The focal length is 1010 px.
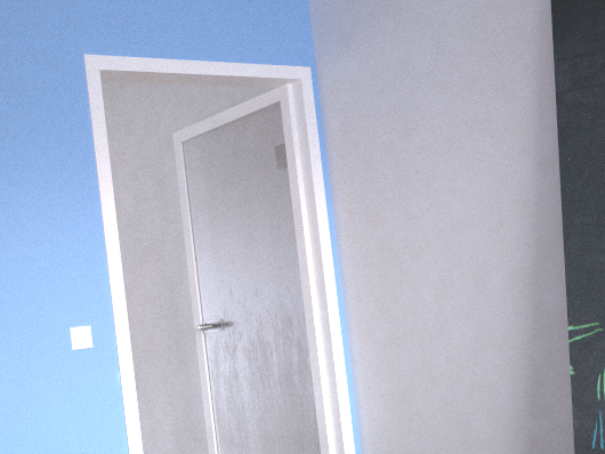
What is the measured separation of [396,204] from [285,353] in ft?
2.93

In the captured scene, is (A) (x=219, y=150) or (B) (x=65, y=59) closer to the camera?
(B) (x=65, y=59)

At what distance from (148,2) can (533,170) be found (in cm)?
161

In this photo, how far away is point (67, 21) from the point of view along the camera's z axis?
148 inches

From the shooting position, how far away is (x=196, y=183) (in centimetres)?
495

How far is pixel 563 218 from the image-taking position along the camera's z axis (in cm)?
321

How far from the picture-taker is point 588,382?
10.1 ft

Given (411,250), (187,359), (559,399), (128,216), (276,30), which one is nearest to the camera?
(559,399)

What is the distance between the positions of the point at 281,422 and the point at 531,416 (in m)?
1.36

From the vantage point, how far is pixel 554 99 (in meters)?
3.37

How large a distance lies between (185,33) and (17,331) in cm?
137

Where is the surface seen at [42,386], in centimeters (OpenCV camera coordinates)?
(-91, 56, 348)

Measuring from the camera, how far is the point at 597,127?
10.3ft

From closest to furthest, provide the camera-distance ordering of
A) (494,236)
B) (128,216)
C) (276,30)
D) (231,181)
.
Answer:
(494,236)
(276,30)
(231,181)
(128,216)

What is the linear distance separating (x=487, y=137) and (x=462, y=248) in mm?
408

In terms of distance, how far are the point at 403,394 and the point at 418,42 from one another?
1.35m

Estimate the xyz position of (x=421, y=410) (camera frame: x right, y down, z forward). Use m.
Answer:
(0.47, 0.71, 3.92)

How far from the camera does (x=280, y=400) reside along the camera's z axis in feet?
14.7

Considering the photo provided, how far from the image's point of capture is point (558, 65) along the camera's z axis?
328cm

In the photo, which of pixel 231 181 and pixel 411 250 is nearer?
pixel 411 250

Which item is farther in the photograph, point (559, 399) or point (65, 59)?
point (65, 59)

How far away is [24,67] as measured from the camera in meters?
3.64

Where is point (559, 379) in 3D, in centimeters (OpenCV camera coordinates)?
(85, 51, 337)
